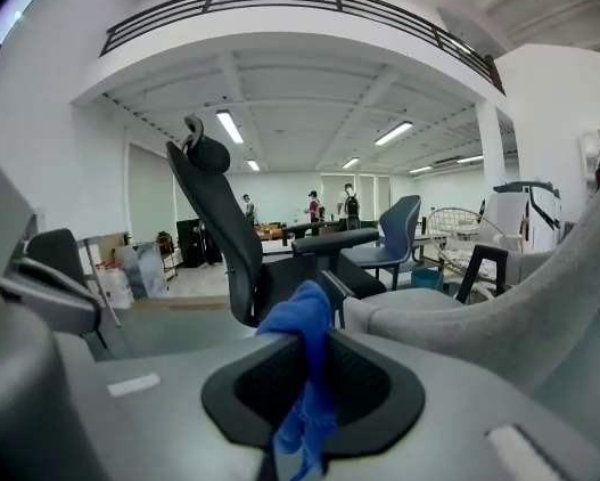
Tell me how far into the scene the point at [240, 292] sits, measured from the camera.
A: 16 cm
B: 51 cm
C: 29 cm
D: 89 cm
B
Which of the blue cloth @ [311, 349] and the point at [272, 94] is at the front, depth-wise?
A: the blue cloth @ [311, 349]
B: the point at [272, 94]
A
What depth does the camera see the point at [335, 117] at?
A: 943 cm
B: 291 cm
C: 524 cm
B
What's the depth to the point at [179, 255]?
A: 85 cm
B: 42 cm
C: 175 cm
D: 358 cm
D
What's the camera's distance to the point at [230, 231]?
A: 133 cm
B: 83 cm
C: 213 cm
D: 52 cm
D
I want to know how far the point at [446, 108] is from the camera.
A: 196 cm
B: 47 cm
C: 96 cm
A
